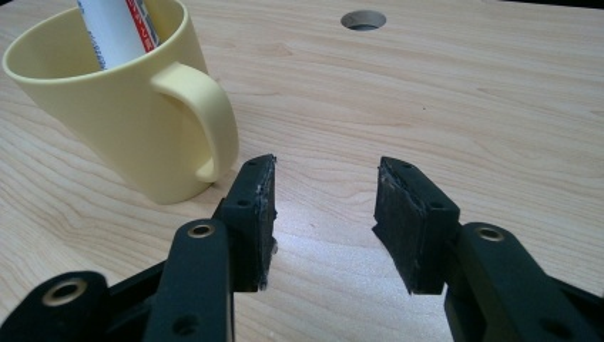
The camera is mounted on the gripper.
Point (373, 44) lies at a distance from the mug at (121, 107) of about 24.6 cm.
In camera coordinates, point (373, 44) has a depth of 30.5 cm.
The mug at (121, 107) is at a depth of 13.6 cm.
In camera coordinates, point (257, 138) has a depth of 23.6 cm.
The distance between the lens and point (529, 37) is 28.8 cm.
Looking at point (571, 61) and point (197, 201), the camera sits closer to point (197, 201).
The distance from point (30, 217) to point (571, 61) is 43.3 cm.
The camera sees point (277, 90) at a depth of 27.3 cm.
